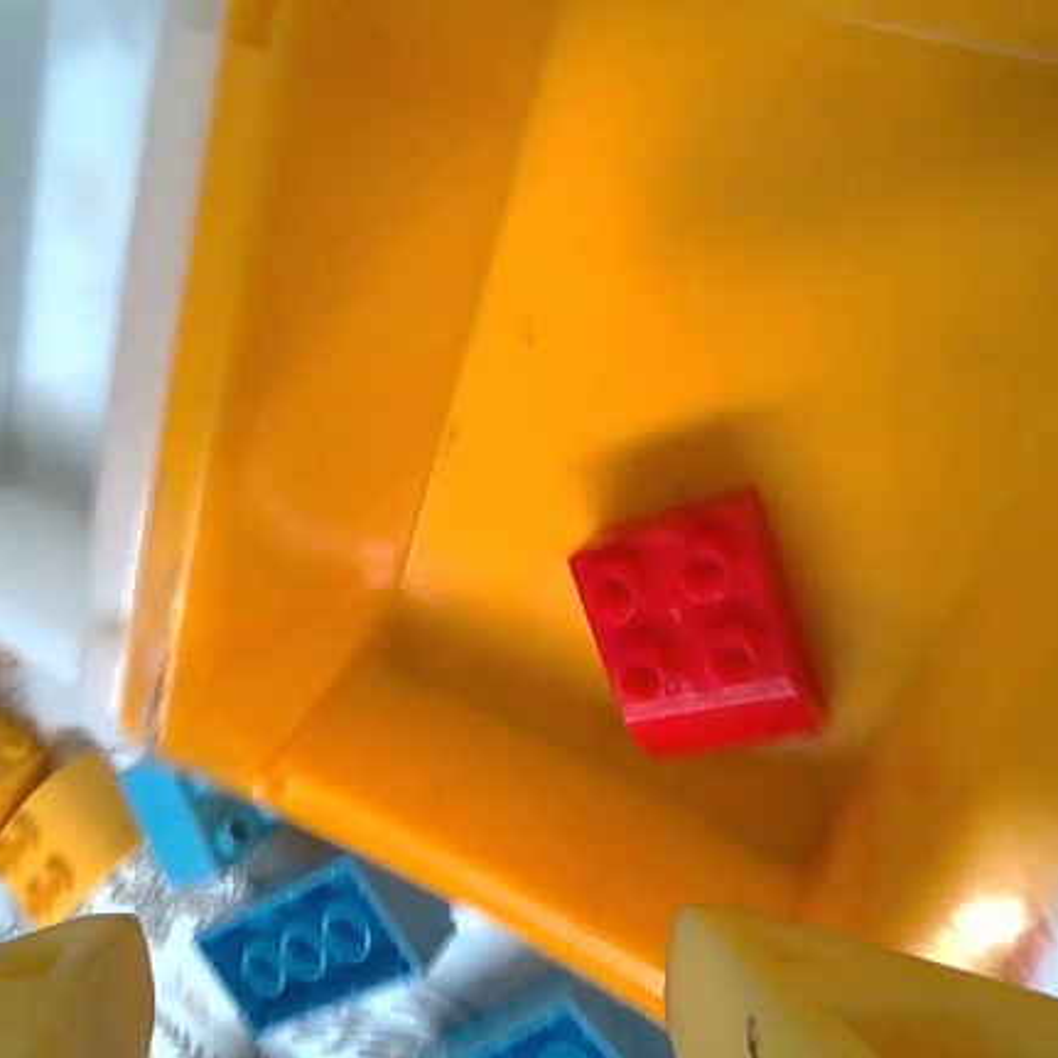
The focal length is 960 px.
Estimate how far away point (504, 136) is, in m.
0.169
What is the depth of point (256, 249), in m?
0.129
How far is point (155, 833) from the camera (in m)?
0.233
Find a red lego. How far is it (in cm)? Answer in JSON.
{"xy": [698, 619], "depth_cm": 16.5}
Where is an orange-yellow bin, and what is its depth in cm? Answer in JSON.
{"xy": [882, 295], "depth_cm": 15.6}
